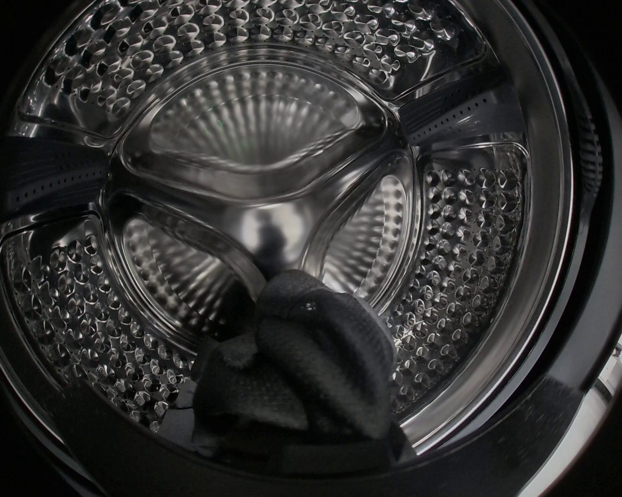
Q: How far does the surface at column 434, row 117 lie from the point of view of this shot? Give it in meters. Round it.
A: around 0.12 meters
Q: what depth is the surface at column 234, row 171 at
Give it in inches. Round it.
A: around 6 inches
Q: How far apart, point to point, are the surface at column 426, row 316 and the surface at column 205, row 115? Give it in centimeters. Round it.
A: around 39 centimeters
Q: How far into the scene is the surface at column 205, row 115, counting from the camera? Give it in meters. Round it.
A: around 0.14 meters
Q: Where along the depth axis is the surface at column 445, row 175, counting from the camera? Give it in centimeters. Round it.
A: around 18 centimeters
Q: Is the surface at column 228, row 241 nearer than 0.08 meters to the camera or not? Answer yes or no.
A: no
